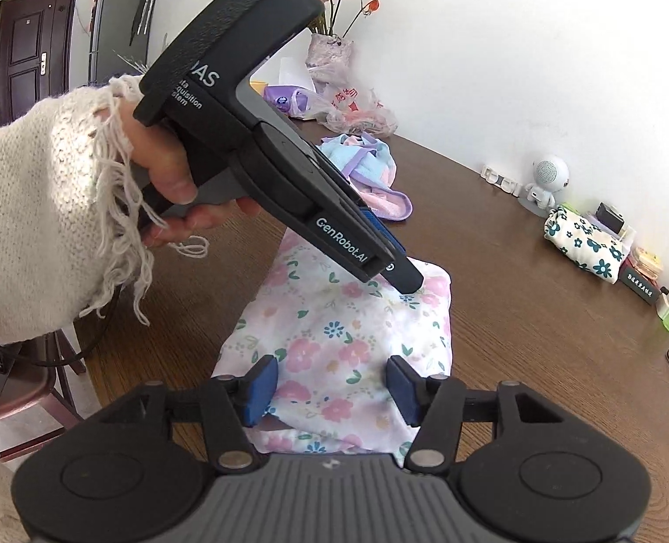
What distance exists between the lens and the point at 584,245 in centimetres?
40.0

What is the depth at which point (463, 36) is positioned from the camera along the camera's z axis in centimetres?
59.2

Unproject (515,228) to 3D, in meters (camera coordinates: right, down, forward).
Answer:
(0.290, -0.071, 0.466)

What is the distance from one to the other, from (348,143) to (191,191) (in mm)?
421

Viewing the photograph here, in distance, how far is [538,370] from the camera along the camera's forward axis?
22.8 centimetres

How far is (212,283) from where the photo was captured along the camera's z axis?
239 mm

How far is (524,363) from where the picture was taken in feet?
0.76

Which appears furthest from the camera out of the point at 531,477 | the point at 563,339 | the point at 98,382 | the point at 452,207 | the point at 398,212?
the point at 452,207

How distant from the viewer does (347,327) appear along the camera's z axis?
140 mm

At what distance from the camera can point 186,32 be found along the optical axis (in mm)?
92

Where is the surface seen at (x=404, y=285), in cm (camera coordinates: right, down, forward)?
(3.9, 0.7, 18.2)

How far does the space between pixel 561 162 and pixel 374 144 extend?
0.39 meters

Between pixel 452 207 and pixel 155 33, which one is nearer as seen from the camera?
pixel 452 207

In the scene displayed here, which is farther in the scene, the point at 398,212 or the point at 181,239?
the point at 398,212

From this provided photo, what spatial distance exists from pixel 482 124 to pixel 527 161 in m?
0.14

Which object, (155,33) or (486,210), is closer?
(486,210)

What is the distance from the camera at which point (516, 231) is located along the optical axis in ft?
1.51

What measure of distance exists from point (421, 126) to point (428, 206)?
1.443 feet

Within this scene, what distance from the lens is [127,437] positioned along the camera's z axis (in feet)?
0.17

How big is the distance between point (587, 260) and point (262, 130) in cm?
51.0

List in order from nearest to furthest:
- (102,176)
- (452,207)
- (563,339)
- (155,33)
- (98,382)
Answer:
1. (102,176)
2. (98,382)
3. (563,339)
4. (452,207)
5. (155,33)

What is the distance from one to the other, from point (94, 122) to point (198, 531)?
16.3 cm

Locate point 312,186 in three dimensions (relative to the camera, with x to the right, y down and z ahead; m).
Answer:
(-0.008, -0.030, 0.115)
